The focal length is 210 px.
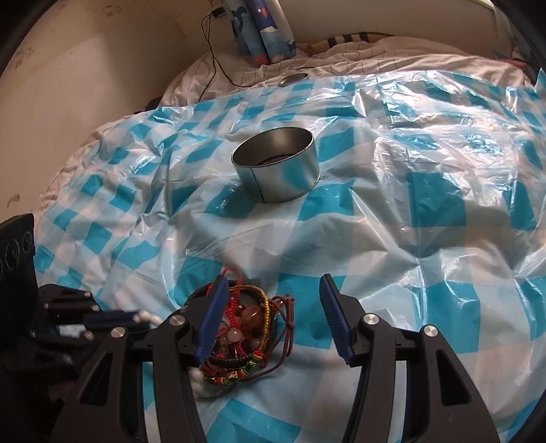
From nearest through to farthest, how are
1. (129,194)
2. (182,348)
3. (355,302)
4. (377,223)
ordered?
(182,348)
(355,302)
(377,223)
(129,194)

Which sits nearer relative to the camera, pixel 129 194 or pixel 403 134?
pixel 403 134

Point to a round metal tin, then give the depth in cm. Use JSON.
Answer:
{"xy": [276, 167], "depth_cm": 20.2}

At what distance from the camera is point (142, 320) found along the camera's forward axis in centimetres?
12.2

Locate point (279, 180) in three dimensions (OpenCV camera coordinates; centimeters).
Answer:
(0.6, -4.9, 21.3)

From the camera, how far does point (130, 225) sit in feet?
1.115

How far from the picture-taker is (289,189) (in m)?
0.222

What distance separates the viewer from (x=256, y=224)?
20.5 centimetres

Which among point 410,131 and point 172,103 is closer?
point 410,131

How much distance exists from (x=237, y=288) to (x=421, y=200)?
176mm

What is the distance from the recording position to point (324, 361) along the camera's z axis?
0.110 m

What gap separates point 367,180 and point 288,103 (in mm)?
338

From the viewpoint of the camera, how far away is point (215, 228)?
0.215 meters

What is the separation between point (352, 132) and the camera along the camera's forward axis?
250 mm

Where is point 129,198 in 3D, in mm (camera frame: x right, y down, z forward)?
(-308, -64, 369)

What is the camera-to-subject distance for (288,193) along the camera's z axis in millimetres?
224

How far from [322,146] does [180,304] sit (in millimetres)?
264

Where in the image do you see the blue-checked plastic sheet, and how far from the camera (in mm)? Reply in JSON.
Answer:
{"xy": [427, 239], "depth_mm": 140}

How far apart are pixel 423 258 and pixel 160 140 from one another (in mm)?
609
